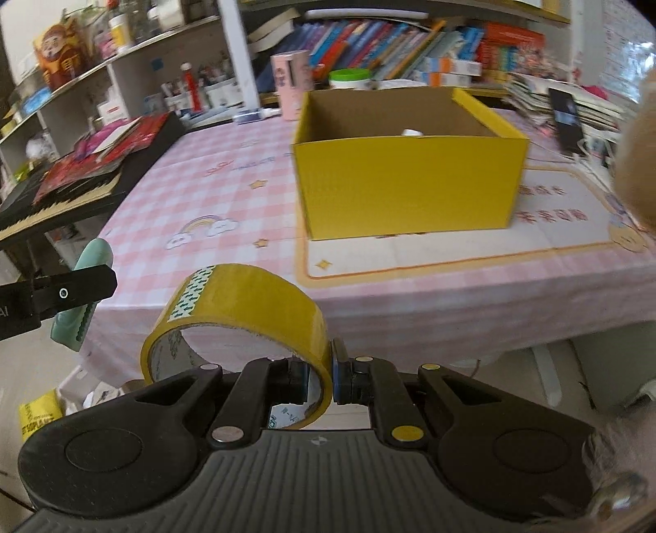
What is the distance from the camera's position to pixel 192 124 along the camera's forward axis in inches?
30.48

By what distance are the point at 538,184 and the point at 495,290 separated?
0.830 feet

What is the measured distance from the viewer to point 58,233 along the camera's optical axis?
1.049 meters

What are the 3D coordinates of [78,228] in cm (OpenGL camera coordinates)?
(-101.9, 18.7, -101.5)

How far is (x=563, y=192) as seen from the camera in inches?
14.08

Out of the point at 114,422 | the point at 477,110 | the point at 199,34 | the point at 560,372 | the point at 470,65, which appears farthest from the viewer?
the point at 560,372

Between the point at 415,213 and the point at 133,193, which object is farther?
the point at 133,193

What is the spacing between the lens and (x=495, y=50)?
1.974ft

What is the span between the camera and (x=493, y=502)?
0.110 ft

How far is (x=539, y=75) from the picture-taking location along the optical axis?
1.853 feet

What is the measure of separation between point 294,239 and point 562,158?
558 millimetres

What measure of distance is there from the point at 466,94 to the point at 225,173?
412 millimetres

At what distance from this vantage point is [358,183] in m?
0.285

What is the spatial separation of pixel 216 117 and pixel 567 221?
34.38 inches

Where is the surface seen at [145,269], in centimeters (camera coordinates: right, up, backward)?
(-22.1, 0.3, -35.3)

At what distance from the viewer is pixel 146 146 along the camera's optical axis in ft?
1.935

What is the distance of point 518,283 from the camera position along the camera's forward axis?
269mm

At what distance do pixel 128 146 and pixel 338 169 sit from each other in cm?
59.9

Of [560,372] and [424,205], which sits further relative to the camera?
[560,372]

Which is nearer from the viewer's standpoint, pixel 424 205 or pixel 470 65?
pixel 424 205

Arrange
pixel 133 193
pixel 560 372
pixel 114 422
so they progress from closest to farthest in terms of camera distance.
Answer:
pixel 114 422
pixel 133 193
pixel 560 372

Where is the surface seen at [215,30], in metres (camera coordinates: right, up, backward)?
(-0.331, 0.797, -0.733)
